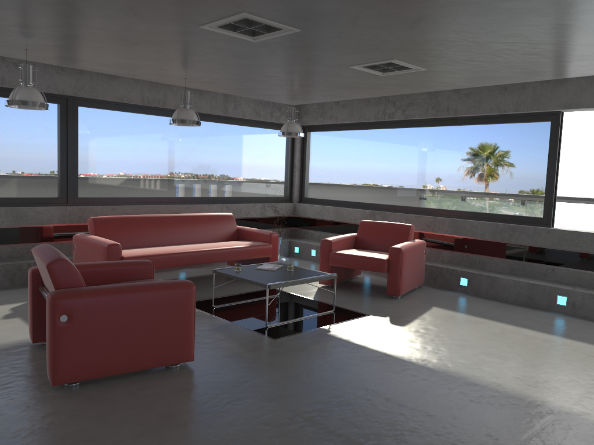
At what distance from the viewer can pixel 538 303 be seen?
634 cm

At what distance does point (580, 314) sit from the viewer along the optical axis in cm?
599

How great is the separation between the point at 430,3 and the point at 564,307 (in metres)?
4.40

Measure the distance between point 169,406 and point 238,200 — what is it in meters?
6.02

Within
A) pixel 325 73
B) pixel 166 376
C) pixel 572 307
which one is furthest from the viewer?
pixel 572 307

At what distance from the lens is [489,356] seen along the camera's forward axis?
4516 mm

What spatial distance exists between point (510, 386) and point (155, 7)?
12.4ft

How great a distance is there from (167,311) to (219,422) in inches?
40.3

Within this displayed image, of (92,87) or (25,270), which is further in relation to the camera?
(92,87)

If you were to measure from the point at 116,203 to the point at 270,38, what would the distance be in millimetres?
4283

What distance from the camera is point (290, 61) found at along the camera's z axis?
16.7 ft

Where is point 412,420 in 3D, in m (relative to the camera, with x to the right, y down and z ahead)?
(0.73, 1.26, 3.27)

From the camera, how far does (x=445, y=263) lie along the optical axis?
7564 mm

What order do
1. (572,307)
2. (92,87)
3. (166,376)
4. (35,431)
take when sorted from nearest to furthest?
(35,431) < (166,376) < (572,307) < (92,87)

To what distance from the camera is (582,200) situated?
8326 millimetres

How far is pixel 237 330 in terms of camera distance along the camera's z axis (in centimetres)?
497

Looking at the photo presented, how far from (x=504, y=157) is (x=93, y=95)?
5.76 meters

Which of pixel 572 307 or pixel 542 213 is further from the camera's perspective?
pixel 542 213

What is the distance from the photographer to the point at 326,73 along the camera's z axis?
5.63 meters

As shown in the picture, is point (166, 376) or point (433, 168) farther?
point (433, 168)

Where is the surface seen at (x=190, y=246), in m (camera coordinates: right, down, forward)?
(-1.41, 0.32, 6.80)

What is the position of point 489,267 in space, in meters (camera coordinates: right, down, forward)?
(2.68, 0.64, 7.18)

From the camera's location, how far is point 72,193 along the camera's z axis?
23.3 feet
